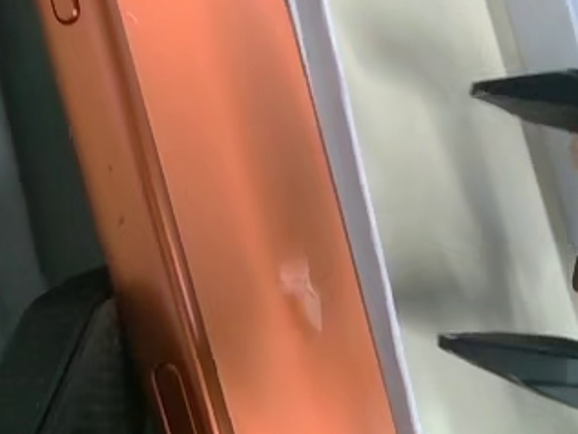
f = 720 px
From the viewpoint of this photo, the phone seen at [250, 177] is 113 millimetres away.
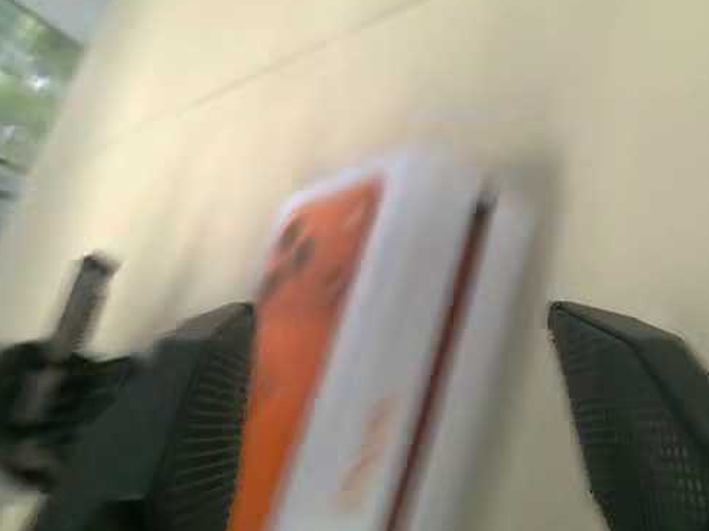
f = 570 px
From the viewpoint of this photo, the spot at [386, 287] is 157 millimetres away.
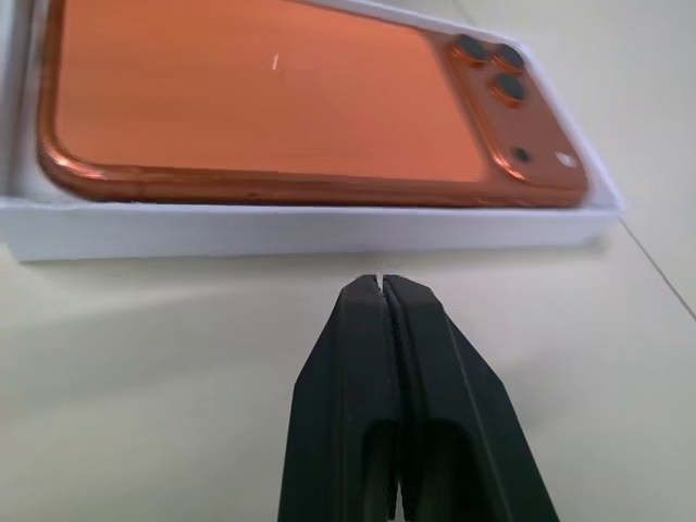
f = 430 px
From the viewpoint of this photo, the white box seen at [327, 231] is 114 millimetres away.
